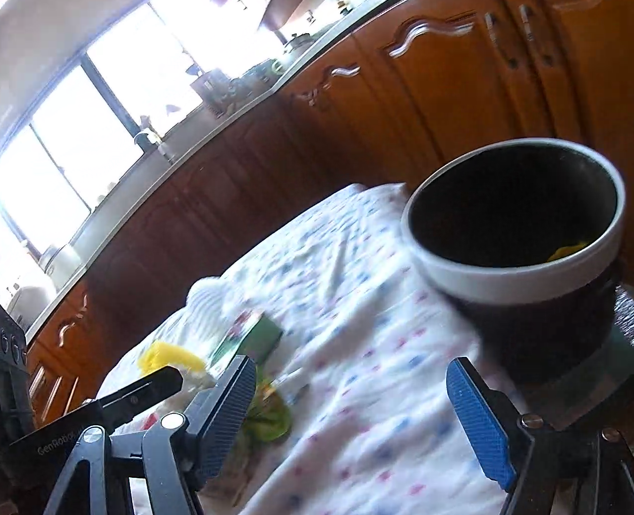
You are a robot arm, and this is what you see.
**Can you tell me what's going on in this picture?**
A robot gripper with blue pads is open in a kitchen with wooden cabinets, facing a patterned white cloth with some assorted items on it and a dark round bin with a pale rim beside them.

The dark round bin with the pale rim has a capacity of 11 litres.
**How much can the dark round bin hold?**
The dark round bin can hold 11 litres.

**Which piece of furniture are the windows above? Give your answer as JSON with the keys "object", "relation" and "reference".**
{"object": "windows", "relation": "above", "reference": "kitchen counter"}

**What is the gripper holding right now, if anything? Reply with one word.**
Nothing

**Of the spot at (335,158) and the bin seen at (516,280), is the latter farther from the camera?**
no

